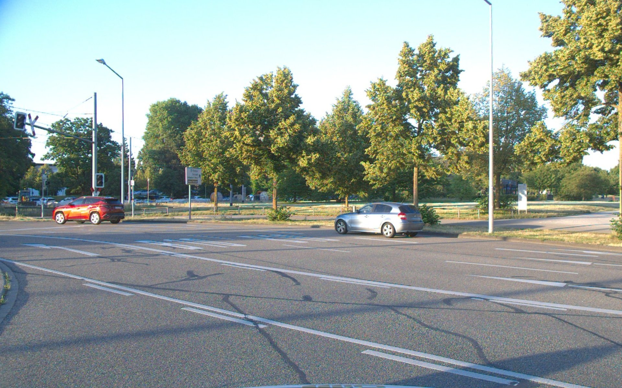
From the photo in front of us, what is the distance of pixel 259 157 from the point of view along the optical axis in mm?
32864

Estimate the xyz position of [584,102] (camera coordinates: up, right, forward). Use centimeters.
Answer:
(355, 1130, 2198)

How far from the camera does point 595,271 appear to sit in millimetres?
11509

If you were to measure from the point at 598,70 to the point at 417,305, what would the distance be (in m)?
14.5

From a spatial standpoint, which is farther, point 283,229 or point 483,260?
point 283,229

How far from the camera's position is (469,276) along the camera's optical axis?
34.6 feet

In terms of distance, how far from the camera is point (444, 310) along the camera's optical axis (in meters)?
7.16

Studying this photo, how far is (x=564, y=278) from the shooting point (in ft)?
33.9

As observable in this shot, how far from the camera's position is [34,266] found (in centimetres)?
1127

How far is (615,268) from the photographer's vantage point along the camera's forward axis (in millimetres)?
12035

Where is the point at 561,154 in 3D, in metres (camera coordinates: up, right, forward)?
(1.39, 9.78, 20.81)

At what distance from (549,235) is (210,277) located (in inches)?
621

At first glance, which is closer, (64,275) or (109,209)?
(64,275)

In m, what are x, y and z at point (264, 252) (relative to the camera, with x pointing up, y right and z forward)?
(-1.66, -1.48, 14.87)

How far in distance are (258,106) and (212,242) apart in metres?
15.9

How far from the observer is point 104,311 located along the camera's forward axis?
268 inches

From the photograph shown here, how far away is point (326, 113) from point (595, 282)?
31492 mm

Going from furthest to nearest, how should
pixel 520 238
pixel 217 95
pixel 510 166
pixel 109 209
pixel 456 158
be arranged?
pixel 217 95 → pixel 510 166 → pixel 109 209 → pixel 456 158 → pixel 520 238

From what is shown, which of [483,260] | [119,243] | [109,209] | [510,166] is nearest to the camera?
[483,260]

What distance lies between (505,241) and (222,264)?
39.2 ft

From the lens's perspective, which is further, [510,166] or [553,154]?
[510,166]

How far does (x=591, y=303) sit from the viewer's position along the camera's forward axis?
801 centimetres

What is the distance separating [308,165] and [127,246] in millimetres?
16736
